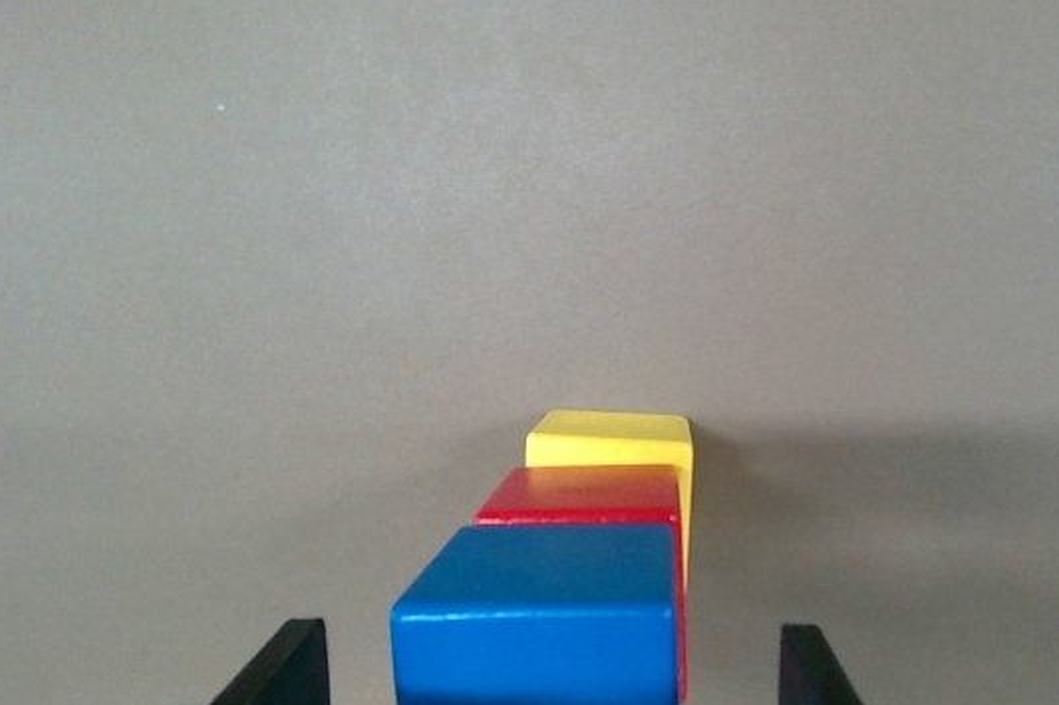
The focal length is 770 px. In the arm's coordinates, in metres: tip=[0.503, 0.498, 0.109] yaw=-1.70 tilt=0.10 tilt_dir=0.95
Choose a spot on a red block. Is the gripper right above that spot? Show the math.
Red block: at (605, 491)
Where the gripper would land: (562, 644)
Gap right in the image ≈ 0.007 m
Gap up in the image ≈ 0.026 m
Image right, in the arm's axes = (cos(yaw), sin(yaw)) = (cos(-1.70), sin(-1.70)) = (-0.129, -0.992)
Image up, in the arm's axes = (-sin(yaw), cos(yaw)) = (0.992, -0.129)
Move = gap right · image right + gap up · image up = 0.007 · (-0.129, -0.992) + 0.026 · (0.992, -0.129) = (0.025, -0.010) m
Target = tip + move = (0.503, 0.498) + (0.025, -0.010) = (0.528, 0.488) m
Distance to move = √(0.025² + (-0.010)²) = 0.027 m
Lined up (within 0.02 m)? 0.027 ≥ 0.02, so no
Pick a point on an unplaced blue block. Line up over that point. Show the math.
Unplaced blue block: at (535, 630)
Where the gripper would land: (562, 644)
Gap right in the image ≈ 0.001 m
Gap up in the image ≈ 0.017 m
Image right, in the arm's axes = (cos(yaw), sin(yaw)) = (cos(-1.70), sin(-1.70)) = (-0.129, -0.992)
Image up, in the arm's axes = (-sin(yaw), cos(yaw)) = (0.992, -0.129)
Move = gap right · image right + gap up · image up = 0.001 · (-0.129, -0.992) + 0.017 · (0.992, -0.129) = (0.017, -0.003) m
Target = tip + move = (0.503, 0.498) + (0.017, -0.003) = (0.520, 0.495) m
Distance to move = √(0.017² + (-0.003)²) = 0.017 m
Lined up before moving (within 0.02 m)? 0.017 < 0.02, so yes
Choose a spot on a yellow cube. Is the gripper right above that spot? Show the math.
Yellow cube: at (565, 439)
Where the gripper would land: (562, 644)
Gap right in the image ≈ -0.008 m
Gap up in the image ≈ 0.033 m
Image right, in the arm's axes = (cos(yaw), sin(yaw)) = (cos(-1.70), sin(-1.70)) = (-0.129, -0.992)
Image up, in the arm's axes = (-sin(yaw), cos(yaw)) = (0.992, -0.129)
Move = gap right · image right + gap up · image up = -0.008 · (-0.129, -0.992) + 0.033 · (0.992, -0.129) = (0.034, 0.004) m
Target = tip + move = (0.503, 0.498) + (0.034, 0.004) = (0.537, 0.502) m
Distance to move = √(0.034² + 0.004²) = 0.034 m
Lined up (within 0.02 m)? 0.034 ≥ 0.02, so no
